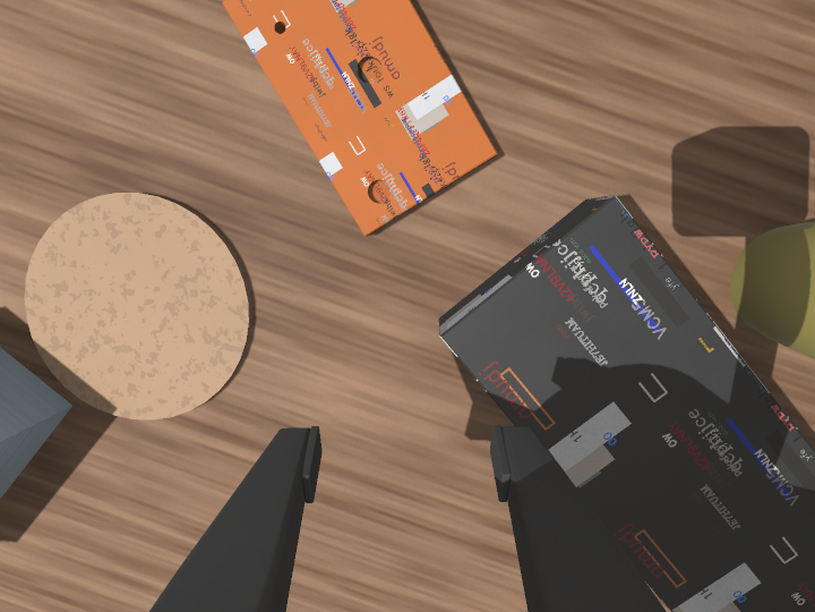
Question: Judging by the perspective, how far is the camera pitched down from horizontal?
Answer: 81°

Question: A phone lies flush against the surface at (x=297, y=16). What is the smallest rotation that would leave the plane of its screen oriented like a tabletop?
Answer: 0°

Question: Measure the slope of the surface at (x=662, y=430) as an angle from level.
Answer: 0°

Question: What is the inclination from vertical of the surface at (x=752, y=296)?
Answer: 4°

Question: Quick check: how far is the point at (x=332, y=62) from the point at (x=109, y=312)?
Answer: 13 cm

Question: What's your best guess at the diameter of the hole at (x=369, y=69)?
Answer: 1 cm

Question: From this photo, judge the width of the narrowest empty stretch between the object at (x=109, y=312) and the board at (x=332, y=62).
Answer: 5 cm

